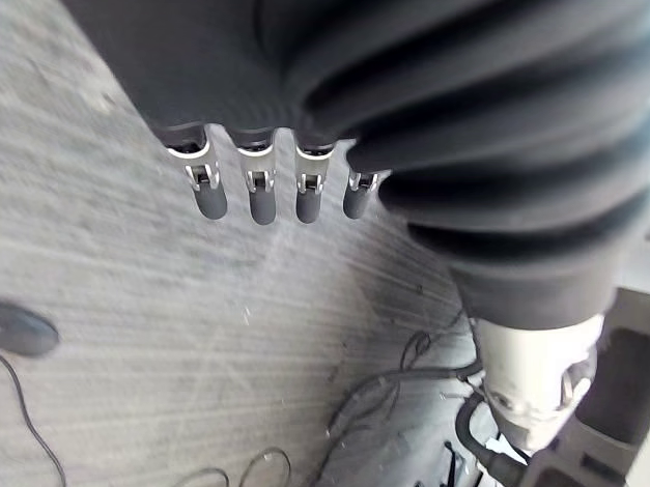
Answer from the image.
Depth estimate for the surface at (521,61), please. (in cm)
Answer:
about 4.5 cm
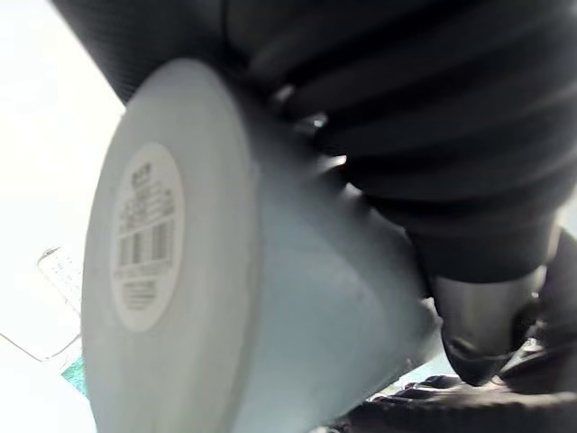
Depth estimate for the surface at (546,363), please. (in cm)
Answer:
about 7.7 cm
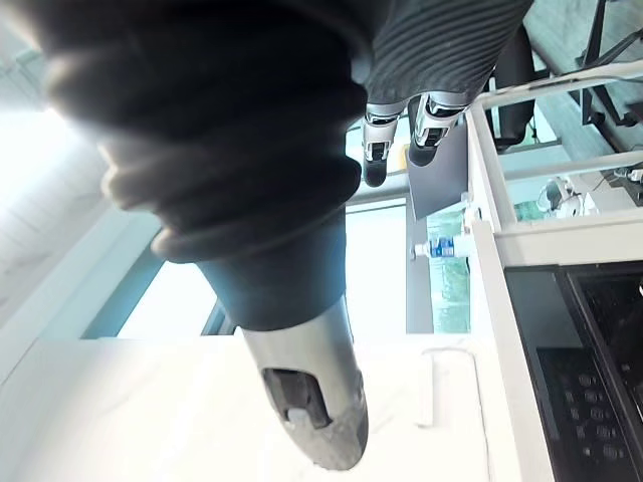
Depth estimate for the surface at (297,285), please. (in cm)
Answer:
about 6.0 cm
